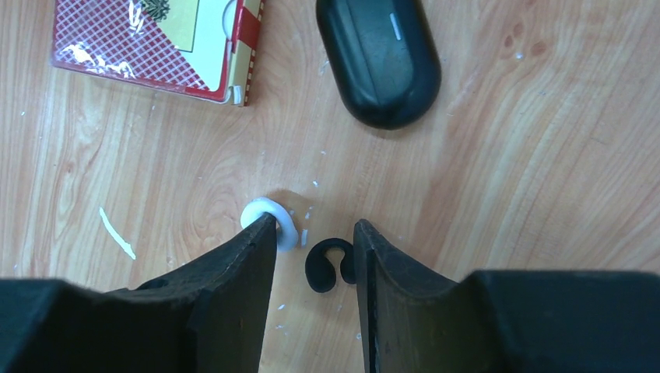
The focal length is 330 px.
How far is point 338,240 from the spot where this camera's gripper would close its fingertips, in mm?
14

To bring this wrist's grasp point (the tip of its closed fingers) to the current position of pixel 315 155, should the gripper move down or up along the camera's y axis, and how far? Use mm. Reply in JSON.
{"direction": "up", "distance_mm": 32}

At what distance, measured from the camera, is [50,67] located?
176mm

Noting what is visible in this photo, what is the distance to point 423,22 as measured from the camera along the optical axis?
4.70 inches

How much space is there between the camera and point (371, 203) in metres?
0.150

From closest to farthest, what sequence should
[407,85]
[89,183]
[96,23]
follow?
1. [407,85]
2. [96,23]
3. [89,183]

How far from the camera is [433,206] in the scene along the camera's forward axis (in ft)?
0.474

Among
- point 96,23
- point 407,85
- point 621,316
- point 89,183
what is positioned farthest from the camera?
point 89,183

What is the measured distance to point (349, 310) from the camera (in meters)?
0.159

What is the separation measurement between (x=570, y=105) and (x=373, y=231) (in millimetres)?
92

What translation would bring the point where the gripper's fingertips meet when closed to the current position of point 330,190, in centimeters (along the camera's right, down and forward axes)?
(0.8, -1.5, 0.4)

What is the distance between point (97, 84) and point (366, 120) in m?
0.143

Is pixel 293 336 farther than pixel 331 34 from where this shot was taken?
Yes

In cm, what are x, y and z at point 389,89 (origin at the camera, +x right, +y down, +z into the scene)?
(2.3, -3.5, 12.2)

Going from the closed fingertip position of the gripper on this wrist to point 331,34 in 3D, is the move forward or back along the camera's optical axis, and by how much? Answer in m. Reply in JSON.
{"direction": "back", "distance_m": 0.024}

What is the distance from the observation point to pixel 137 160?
0.173m

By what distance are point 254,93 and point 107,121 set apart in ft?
0.276

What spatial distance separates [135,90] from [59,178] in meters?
0.071

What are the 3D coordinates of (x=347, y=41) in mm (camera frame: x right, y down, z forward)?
(8, -53, 123)

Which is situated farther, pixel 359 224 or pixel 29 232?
pixel 29 232

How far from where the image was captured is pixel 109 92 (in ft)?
0.561

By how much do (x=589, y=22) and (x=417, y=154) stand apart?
7.9cm

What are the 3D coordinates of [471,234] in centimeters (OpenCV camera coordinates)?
(6.2, 2.1, 14.3)

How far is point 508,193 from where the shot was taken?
138mm

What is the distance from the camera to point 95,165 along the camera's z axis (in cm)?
17.8

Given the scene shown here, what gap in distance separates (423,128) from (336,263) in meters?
0.073

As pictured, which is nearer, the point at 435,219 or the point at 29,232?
the point at 435,219
